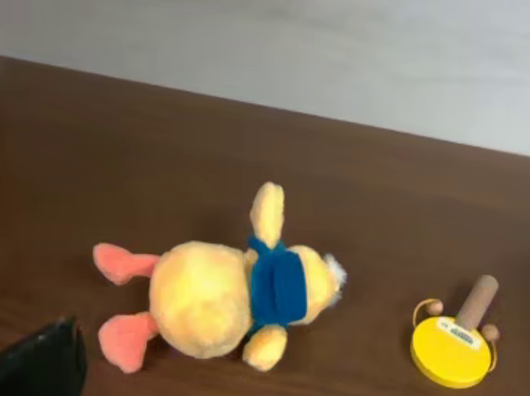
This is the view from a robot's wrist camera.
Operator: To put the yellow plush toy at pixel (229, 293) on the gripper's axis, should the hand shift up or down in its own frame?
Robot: down
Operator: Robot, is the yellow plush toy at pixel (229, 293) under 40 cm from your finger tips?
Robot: yes
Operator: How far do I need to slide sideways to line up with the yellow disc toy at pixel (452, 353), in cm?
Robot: 9 cm to the right
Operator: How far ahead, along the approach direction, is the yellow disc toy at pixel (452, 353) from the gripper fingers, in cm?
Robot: 16 cm
